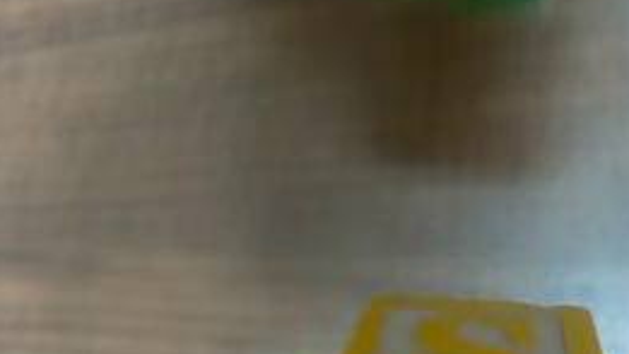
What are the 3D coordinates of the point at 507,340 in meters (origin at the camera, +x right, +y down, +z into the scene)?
(0.023, 0.020, 0.093)

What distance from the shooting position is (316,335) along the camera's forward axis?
0.16 m

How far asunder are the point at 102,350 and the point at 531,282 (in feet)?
0.30

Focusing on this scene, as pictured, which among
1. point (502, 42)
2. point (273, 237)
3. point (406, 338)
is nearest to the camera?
point (406, 338)

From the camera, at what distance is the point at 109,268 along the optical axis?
0.538 feet

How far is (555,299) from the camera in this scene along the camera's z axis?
0.14m

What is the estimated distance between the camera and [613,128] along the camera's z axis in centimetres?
12.5

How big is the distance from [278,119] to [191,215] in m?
0.03

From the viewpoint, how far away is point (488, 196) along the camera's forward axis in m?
0.14

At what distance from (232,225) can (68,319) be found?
45mm

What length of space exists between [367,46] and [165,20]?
3.5 cm

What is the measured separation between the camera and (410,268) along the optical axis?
146 millimetres

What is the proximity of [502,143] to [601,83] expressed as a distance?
0.02 meters

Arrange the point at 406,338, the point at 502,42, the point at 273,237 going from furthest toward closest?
the point at 273,237 > the point at 502,42 > the point at 406,338

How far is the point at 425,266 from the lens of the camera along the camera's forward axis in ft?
0.47

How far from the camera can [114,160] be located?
15.4 cm

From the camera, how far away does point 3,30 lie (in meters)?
0.15

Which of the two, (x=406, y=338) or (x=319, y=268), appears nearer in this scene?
(x=406, y=338)

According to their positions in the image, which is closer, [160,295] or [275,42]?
[275,42]

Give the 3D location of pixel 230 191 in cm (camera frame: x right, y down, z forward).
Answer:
(-1.5, 0.3, 15.0)

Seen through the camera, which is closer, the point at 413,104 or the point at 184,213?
the point at 413,104

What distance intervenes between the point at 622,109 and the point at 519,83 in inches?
0.70

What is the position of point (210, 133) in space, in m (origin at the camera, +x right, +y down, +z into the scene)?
(-0.018, -0.008, 0.146)
